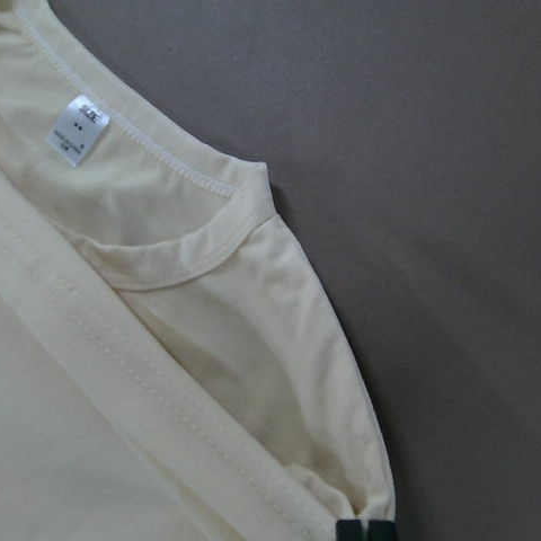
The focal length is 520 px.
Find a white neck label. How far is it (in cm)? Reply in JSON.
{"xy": [74, 132], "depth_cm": 22.2}
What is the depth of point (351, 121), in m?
0.20
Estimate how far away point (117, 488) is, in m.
0.20
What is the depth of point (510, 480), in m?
0.18
